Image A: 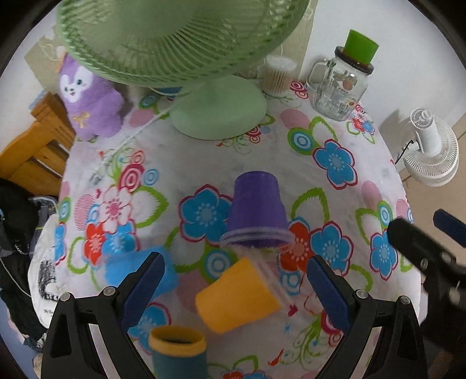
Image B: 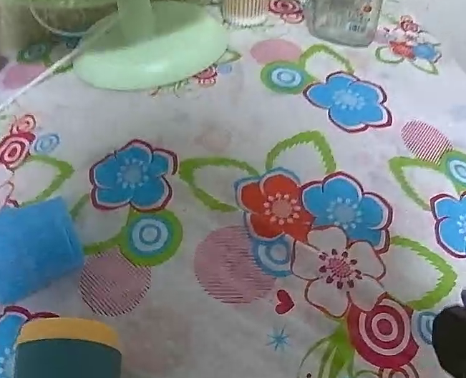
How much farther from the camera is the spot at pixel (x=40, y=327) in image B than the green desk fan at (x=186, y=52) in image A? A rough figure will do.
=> 5 inches.
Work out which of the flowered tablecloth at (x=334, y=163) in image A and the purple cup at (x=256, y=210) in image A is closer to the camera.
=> The purple cup.
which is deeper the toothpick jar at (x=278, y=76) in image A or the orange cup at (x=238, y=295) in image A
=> The toothpick jar.
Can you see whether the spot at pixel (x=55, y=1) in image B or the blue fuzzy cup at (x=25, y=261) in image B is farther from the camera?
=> The spot at pixel (x=55, y=1) in image B.
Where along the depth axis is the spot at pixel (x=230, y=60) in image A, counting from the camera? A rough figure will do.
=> 5 inches.
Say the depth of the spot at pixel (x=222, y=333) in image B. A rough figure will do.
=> 11 inches.
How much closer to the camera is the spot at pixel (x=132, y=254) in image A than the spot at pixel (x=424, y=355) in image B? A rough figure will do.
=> 4 inches.
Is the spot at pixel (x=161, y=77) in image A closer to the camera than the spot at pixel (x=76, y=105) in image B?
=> Yes.
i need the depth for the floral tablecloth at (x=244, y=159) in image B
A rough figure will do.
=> 15 inches.
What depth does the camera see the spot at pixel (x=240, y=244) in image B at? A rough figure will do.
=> 13 inches.
